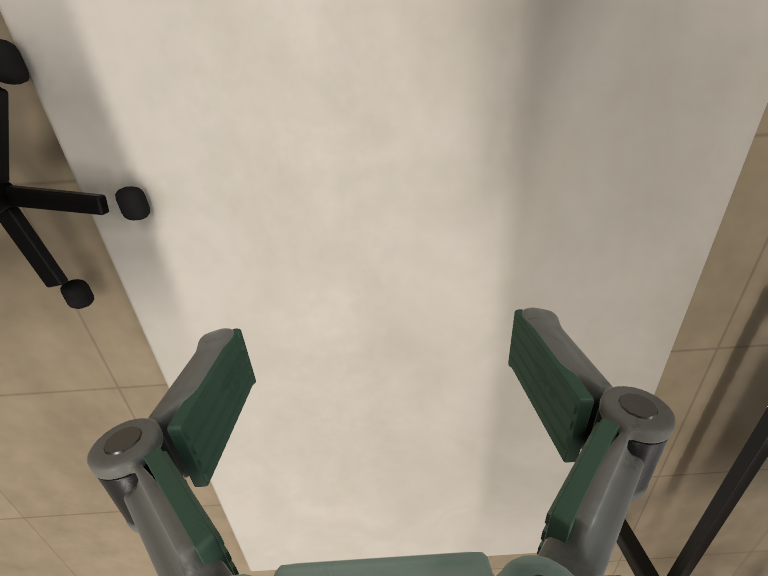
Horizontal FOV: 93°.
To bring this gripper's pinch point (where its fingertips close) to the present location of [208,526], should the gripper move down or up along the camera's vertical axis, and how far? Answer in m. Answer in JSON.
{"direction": "down", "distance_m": 0.024}

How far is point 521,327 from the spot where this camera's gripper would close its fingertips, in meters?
0.050

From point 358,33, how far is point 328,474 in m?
1.249

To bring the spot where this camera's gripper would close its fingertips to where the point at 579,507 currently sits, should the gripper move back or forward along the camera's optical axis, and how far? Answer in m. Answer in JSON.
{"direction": "back", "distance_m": 0.067}

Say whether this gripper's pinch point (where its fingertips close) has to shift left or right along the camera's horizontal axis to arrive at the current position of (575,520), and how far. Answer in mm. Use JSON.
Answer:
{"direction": "right", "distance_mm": 37}

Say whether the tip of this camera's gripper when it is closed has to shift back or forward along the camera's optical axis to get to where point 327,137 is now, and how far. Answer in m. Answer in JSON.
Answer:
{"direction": "forward", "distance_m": 0.608}

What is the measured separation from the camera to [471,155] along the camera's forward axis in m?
0.767

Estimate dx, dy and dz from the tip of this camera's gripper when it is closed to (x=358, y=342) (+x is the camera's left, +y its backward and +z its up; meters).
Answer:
(0.067, -0.850, -0.126)

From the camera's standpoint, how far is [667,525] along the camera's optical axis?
1.528m

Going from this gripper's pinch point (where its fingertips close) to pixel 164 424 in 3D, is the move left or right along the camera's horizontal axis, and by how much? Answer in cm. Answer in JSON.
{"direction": "left", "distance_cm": 5.6}

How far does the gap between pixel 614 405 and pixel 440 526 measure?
5.245 ft

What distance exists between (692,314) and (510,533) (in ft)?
3.459

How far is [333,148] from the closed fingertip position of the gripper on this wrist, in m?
0.699

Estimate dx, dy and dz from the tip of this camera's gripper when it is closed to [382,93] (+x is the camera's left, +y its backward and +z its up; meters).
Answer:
(0.001, -0.574, 0.400)

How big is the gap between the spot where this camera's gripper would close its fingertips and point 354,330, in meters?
0.840

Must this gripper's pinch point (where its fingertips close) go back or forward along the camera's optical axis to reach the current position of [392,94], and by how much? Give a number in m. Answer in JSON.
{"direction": "forward", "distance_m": 0.575}

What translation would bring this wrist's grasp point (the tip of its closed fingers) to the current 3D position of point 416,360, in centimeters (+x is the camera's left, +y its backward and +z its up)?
(-9.3, -88.5, -18.2)

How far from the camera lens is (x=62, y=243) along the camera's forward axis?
87.7 centimetres

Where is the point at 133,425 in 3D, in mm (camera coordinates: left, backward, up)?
(62, -90, -34)

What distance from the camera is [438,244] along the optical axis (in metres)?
0.859
